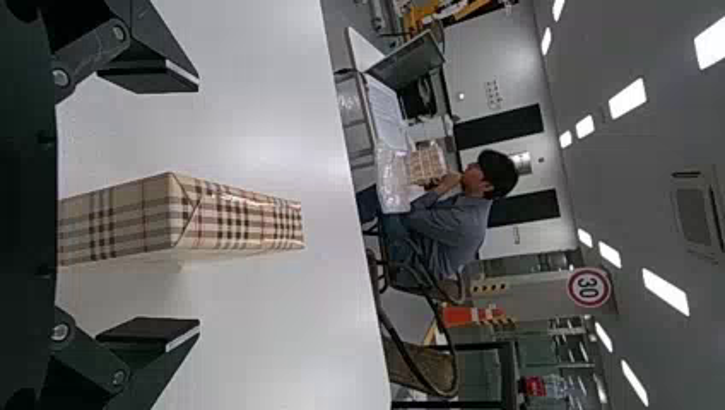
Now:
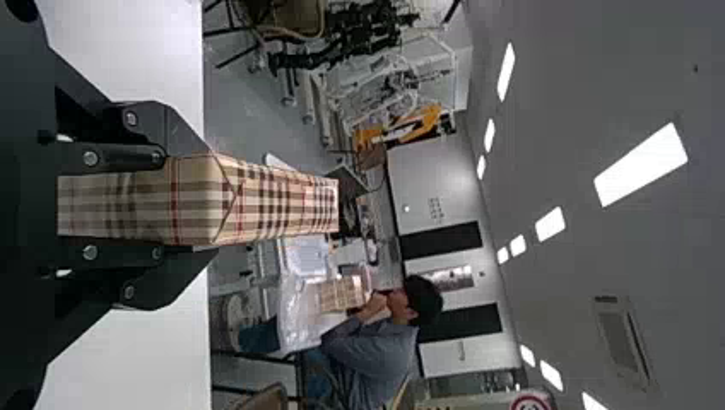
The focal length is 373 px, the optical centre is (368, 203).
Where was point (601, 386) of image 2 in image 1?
[663, 262]
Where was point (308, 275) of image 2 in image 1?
[395, 149]
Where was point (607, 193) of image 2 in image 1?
[709, 53]
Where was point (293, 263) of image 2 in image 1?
[383, 136]
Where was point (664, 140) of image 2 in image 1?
out of view
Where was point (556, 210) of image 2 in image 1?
[637, 82]
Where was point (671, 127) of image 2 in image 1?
out of view
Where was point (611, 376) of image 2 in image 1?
[678, 251]
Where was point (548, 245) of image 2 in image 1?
[622, 122]
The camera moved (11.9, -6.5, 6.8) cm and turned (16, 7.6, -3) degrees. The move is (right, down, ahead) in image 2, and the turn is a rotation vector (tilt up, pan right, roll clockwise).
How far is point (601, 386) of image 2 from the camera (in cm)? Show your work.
In image 1: (663, 262)
Lens distortion: small
Corrected for the turn = (663, 262) rotated by (-16, -7.6, 3) degrees = (605, 380)
Parallax in y = 380 − 386 = -6 px, too small to triangulate
Estimated depth ≈ 425.7 cm
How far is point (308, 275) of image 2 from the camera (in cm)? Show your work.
In image 1: (395, 149)
Lens distortion: small
Corrected for the turn = (395, 149) rotated by (-16, -7.6, 3) degrees = (345, 254)
Parallax in x = 345 − 308 = 37 px
Pixels from centre = 345 − 368 = -23 px
Depth = (focal length × move right − pixels from centre × move ahead) / parallax = (373 × 11.9 − (-23) × 6.8) / 37 = (4438.7 − (-156.4)) / 37 = 4595.1 / 37 = 124.2 cm
